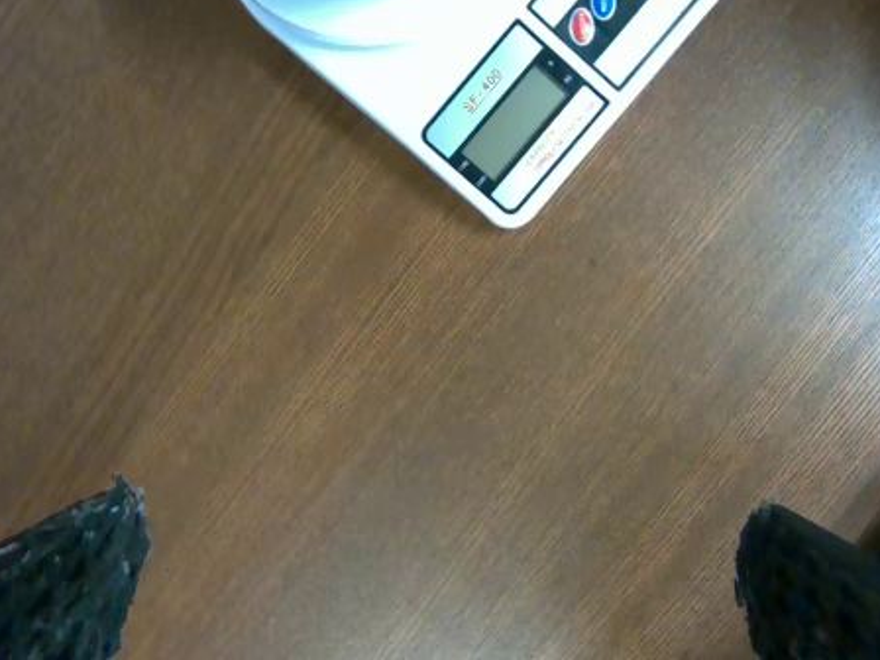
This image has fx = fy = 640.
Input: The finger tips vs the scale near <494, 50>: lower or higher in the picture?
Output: The finger tips are lower in the picture.
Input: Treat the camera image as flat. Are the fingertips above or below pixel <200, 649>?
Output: In the camera image, the fingertips are above pixel <200, 649>.
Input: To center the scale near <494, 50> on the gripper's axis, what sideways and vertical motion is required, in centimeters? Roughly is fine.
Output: It's 2 cm right and 5 cm up.
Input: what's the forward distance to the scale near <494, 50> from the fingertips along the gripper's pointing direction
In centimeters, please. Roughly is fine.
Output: 23 cm more.
